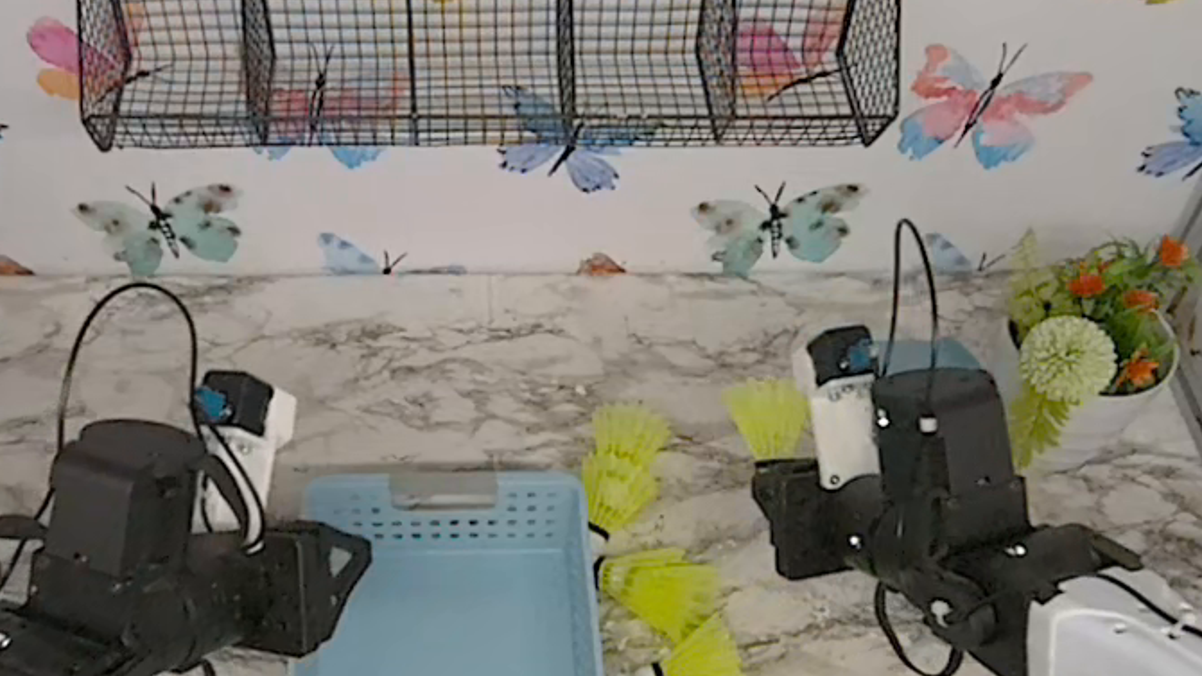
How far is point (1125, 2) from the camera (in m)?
1.04
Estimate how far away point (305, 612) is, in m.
0.69
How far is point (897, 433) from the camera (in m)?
0.70
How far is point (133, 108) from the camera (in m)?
1.00
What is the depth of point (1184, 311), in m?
1.25
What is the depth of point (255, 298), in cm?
124.5
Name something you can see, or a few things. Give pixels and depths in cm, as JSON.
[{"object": "artificial plant in white pot", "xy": [1095, 323], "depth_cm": 99.8}]
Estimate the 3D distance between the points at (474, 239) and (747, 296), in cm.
25.6
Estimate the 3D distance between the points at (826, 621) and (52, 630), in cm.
62.0
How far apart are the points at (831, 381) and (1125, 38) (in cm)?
48.3
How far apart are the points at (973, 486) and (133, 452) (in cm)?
41.7
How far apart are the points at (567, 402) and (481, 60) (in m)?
0.30
